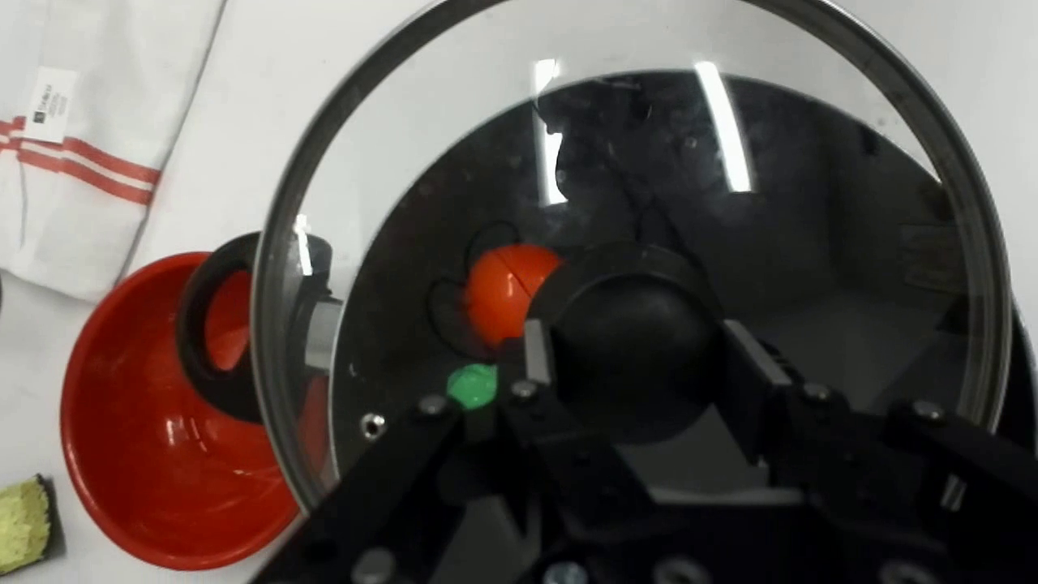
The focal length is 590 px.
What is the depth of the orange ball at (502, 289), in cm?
21.8
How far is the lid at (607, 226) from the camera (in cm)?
20.6
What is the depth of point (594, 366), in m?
0.163
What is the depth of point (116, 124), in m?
0.388
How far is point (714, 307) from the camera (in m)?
0.170
